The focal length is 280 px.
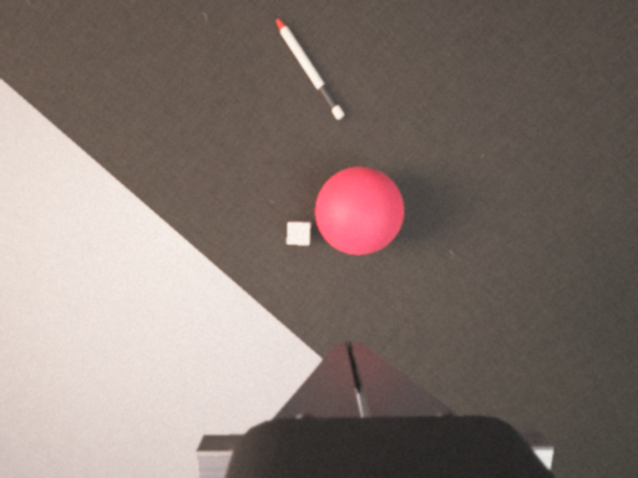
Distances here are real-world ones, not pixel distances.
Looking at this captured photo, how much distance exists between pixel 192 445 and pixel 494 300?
137.7cm

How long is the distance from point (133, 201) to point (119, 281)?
1.032 feet

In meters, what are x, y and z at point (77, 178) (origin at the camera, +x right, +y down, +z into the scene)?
(-0.861, -0.216, 1.017)

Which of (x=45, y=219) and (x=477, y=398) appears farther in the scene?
(x=45, y=219)

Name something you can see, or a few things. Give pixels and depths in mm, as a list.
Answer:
- ball (359,210): 196 mm
- pen (309,70): 242 mm
- block (298,232): 251 mm

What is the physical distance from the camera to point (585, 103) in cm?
24.7

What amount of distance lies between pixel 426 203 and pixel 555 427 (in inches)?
10.69

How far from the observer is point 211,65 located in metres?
0.25

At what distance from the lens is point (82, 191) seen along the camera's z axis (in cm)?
102.3

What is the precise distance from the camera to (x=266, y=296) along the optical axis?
280 mm

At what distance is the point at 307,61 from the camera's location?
0.790ft

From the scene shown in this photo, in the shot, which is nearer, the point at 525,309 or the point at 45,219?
the point at 525,309

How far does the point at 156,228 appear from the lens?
1.04 metres

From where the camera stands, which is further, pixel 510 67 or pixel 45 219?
pixel 45 219

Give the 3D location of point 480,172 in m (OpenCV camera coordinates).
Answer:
(0.146, -0.060, 0.258)

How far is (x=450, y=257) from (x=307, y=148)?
168 millimetres

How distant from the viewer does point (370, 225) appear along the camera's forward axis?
0.20m

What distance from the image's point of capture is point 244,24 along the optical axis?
24.4 centimetres
